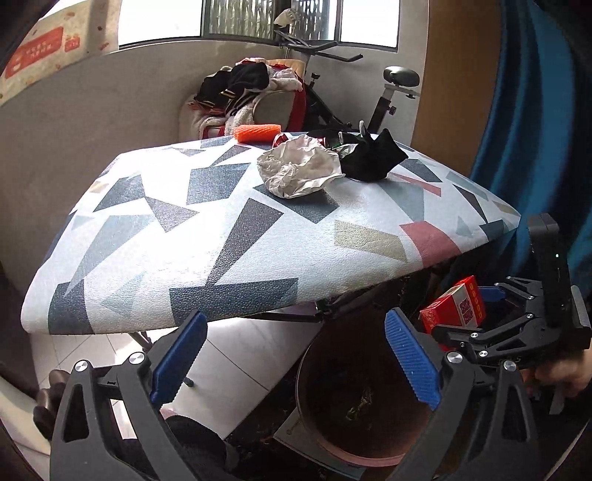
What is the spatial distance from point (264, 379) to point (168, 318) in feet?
1.639

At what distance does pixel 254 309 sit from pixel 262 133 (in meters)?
0.476

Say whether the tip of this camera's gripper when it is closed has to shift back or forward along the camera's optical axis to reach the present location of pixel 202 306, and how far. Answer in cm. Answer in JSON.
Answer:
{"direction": "forward", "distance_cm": 4.9}

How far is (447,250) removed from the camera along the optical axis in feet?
0.836

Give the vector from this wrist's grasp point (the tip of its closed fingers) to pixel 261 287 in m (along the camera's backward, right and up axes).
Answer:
(-0.067, -0.029, -0.001)

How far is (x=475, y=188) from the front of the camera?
0.435 meters

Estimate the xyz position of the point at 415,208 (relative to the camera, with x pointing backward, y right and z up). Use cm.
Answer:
(-31.7, 18.9, 5.9)

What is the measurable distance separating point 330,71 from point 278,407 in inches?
72.04

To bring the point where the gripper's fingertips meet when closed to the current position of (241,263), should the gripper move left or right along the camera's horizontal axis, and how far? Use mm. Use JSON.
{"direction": "left", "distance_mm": 51}

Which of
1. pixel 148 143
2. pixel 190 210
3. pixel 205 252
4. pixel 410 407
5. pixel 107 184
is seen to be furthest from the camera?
pixel 148 143

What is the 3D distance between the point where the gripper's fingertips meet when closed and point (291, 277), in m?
0.077

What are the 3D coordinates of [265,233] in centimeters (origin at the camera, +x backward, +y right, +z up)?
(-25.2, -3.3, 1.4)

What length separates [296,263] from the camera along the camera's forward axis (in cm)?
22.0

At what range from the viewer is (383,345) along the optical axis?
37.9 cm

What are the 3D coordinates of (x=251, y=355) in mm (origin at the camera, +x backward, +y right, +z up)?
(-612, -129, -324)

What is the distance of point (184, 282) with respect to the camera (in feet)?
0.629

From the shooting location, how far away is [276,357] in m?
0.613

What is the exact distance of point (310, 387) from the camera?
0.280 m

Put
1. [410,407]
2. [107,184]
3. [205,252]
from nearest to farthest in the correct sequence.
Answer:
[205,252]
[410,407]
[107,184]

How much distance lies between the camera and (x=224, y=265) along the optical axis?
212mm

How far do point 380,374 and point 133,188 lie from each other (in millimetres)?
612

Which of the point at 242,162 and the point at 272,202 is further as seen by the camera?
the point at 242,162

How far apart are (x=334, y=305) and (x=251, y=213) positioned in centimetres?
27.3

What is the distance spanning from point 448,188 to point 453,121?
1.562 ft

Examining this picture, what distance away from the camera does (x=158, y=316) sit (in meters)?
0.167

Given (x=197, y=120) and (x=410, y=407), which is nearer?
(x=410, y=407)

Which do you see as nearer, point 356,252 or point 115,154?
point 356,252
